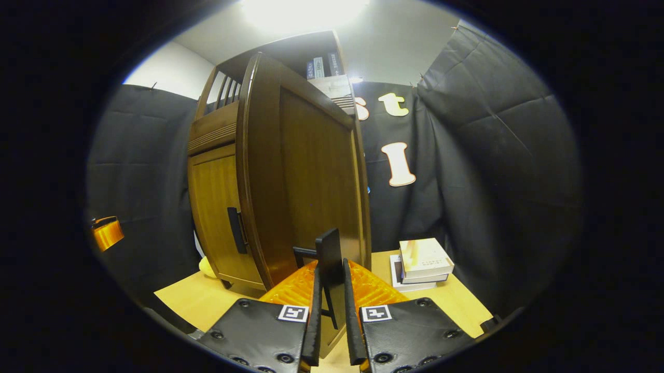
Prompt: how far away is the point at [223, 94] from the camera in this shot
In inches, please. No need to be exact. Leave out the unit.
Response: 23

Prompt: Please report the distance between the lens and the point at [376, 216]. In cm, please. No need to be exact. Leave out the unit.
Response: 102

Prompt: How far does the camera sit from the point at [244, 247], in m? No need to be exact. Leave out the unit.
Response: 0.36

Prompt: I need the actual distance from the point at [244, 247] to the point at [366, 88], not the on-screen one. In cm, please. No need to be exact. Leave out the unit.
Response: 142

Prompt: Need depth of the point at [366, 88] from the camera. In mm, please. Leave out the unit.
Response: 1108

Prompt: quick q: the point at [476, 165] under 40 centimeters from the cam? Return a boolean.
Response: false

